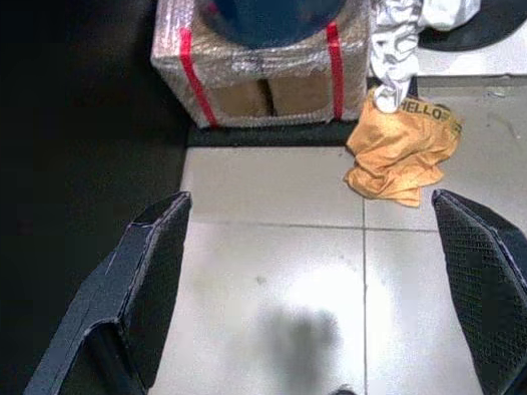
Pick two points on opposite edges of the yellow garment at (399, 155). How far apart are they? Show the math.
Real span ≈ 19.0 cm
Edge pixels: (388, 199), (414, 99)
Span in pixels = √((414 − 388)² + (199 − 99)²) = 103 px
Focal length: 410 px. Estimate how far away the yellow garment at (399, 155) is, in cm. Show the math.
Depth = focal length × real span ÷ span in pixels = 410 × 19.0 ÷ 103 = 75.6 cm
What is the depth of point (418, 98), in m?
0.76
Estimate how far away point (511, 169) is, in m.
0.73
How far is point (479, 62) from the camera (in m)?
0.77
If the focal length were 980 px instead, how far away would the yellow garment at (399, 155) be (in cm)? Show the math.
Depth = focal length × real span ÷ span in pixels = 980 × 19.0 ÷ 103 = 180.8 cm
